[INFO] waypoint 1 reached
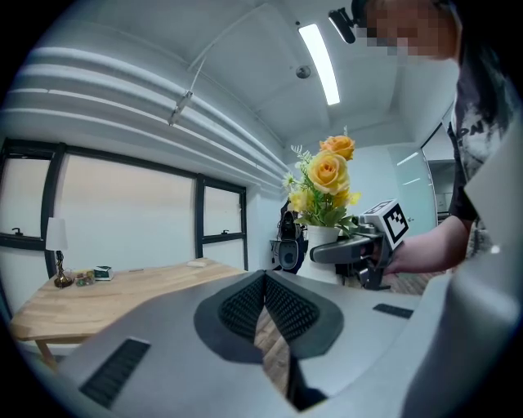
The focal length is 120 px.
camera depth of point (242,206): 2.1 metres
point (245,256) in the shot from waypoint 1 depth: 2.1 metres
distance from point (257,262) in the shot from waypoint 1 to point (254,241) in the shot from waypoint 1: 0.4 metres
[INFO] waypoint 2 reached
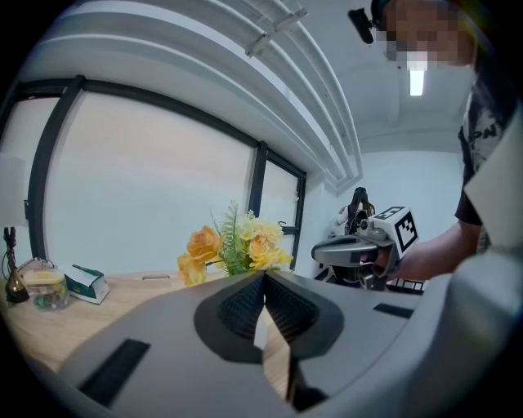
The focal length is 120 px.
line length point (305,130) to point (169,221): 1.5 metres
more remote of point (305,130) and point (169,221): point (305,130)
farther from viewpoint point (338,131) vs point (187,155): point (338,131)
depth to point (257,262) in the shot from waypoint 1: 2.0 metres
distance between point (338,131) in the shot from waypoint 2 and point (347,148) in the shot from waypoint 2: 0.4 metres
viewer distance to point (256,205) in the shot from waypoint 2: 1.1 metres
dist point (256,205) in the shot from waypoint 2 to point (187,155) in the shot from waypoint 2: 0.7 metres
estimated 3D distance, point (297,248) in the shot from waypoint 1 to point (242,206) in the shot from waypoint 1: 1.1 metres
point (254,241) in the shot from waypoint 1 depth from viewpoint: 2.0 metres
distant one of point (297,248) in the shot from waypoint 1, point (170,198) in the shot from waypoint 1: point (297,248) in the shot from waypoint 1
